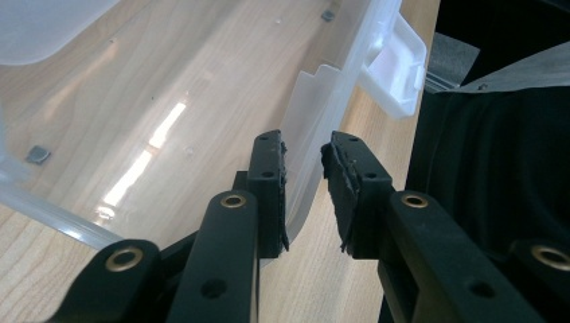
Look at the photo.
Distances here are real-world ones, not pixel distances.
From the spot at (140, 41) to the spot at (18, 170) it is 12.9 cm.
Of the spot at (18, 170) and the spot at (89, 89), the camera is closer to the spot at (18, 170).
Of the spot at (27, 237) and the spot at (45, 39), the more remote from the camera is the spot at (45, 39).
